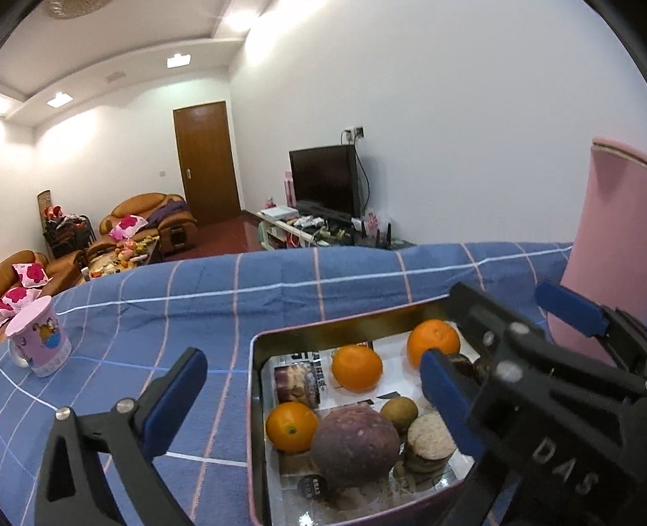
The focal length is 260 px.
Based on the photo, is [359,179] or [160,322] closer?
[160,322]

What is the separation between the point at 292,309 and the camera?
10.01 inches

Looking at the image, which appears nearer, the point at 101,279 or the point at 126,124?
the point at 101,279

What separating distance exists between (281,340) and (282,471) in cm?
10.4

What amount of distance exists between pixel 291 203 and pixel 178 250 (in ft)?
5.591

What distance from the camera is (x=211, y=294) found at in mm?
264

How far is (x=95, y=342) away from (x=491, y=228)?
50.55 inches

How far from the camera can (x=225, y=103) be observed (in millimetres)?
3520

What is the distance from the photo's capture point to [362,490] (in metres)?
0.109

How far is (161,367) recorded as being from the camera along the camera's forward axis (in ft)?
0.698

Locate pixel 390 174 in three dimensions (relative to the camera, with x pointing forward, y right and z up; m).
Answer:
(1.379, 0.382, 0.506)

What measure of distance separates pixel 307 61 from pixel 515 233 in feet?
6.355

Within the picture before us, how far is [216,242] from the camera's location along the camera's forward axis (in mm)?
3177

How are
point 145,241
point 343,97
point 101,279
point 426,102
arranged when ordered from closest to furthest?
point 101,279
point 426,102
point 343,97
point 145,241

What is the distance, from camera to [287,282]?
26.6 cm

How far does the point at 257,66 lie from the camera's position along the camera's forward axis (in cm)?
238.6

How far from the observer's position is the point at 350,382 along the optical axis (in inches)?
7.06

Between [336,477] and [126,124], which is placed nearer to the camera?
[336,477]

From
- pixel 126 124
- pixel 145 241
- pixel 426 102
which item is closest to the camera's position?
pixel 426 102

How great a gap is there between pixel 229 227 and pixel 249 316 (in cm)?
381.5

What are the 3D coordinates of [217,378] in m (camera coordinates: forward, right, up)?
(0.203, -0.096, -0.104)

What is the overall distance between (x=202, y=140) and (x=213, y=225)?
1452 millimetres

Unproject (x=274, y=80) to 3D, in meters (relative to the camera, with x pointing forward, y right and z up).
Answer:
(2.157, -0.477, 1.905)
